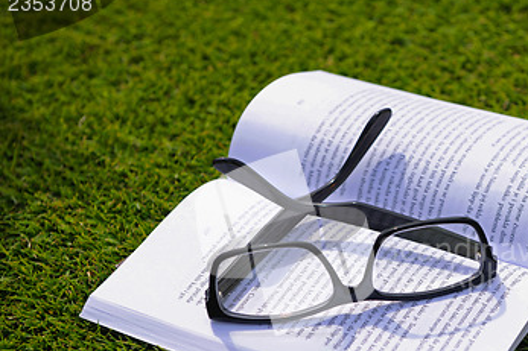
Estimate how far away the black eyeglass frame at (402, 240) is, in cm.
119.9
